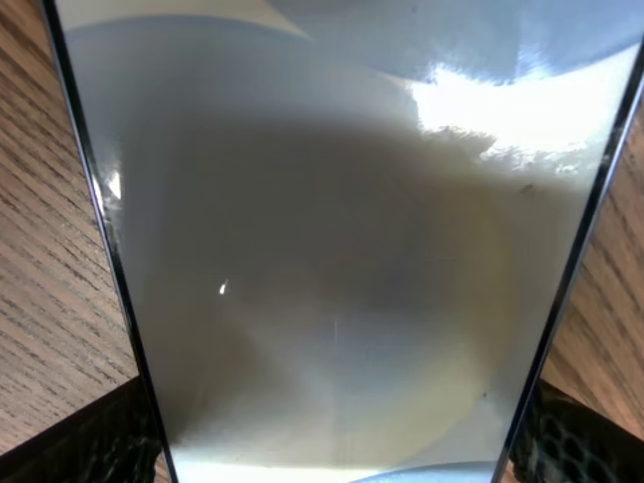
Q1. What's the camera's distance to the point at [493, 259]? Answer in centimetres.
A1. about 8 centimetres

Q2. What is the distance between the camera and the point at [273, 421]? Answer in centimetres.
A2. about 9 centimetres

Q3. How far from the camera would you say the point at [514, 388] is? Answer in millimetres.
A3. about 85 millimetres

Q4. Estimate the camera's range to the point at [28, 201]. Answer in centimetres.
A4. about 8 centimetres

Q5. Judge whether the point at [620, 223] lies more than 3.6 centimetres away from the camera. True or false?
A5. true

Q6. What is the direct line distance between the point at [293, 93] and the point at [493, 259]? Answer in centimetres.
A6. about 4 centimetres

